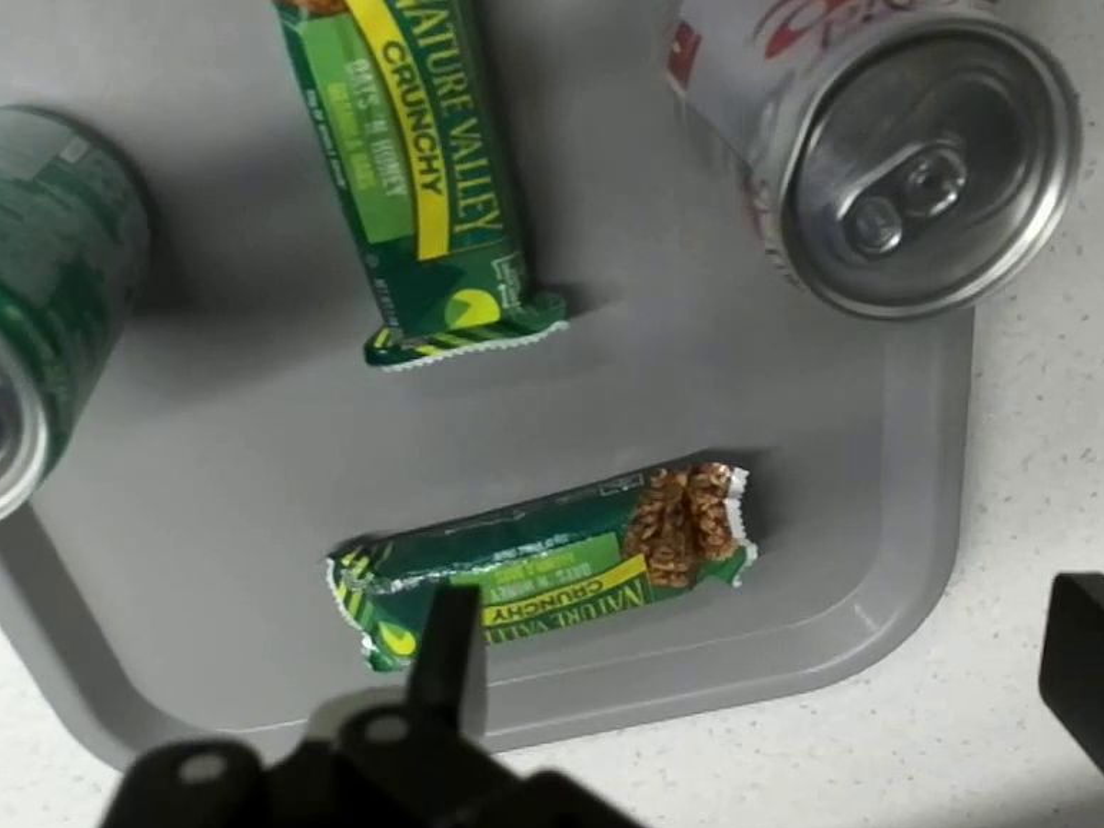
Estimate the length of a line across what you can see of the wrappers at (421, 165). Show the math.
Physical span ≈ 4.2 cm
Opposite edges: (336, 188), (505, 144)
Span in pixels = √((505 − 336)² + (188 − 144)²) = 175 px
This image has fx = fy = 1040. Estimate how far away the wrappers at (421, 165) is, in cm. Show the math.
Depth = focal length × physical span ÷ span in pixels = 1040 × 4.2 ÷ 175 = 25.0 cm
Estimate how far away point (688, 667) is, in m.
0.379
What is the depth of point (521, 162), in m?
0.276
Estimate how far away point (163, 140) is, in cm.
26.3
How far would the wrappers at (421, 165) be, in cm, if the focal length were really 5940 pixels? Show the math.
Depth = focal length × physical span ÷ span in pixels = 5940 × 4.2 ÷ 175 = 142.6 cm
